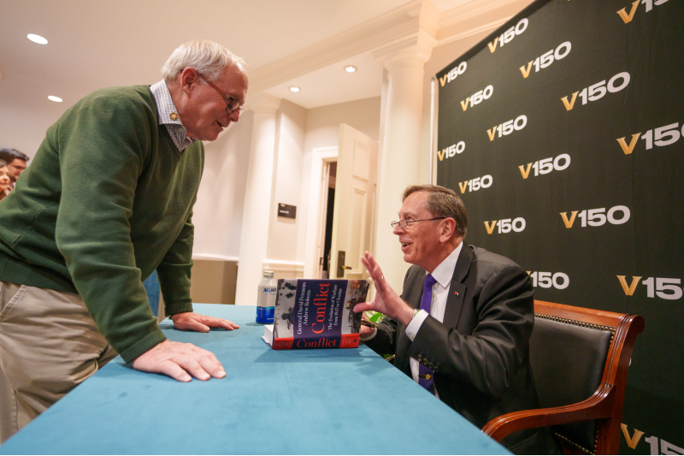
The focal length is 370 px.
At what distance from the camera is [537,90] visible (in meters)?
2.02

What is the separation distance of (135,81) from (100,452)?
5.79 meters

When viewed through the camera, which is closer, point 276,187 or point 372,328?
point 372,328

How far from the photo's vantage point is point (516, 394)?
1144 mm

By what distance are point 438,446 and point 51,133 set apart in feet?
3.89

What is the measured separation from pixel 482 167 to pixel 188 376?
2116 millimetres

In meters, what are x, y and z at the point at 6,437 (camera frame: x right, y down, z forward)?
(-0.82, 0.51, 0.90)

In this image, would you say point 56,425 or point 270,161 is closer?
point 56,425

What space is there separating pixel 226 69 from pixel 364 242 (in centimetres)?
372

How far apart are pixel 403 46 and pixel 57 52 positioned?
4103mm

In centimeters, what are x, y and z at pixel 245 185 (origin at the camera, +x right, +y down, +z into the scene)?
(-147, -65, 567)

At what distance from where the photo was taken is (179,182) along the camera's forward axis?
1.27 meters

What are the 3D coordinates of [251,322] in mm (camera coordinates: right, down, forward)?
(-358, 373, 1473)

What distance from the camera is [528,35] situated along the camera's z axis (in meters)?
2.11

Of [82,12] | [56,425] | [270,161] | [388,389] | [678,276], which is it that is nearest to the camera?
[56,425]

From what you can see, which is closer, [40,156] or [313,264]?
[40,156]

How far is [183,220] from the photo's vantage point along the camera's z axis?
1.29 metres

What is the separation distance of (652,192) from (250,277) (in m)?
4.31

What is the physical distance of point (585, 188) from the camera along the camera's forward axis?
172 centimetres

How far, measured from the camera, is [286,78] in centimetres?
466

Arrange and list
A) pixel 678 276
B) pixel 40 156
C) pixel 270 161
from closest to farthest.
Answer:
pixel 40 156 < pixel 678 276 < pixel 270 161

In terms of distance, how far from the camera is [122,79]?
5.06m

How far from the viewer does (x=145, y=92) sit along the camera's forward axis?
3.47ft
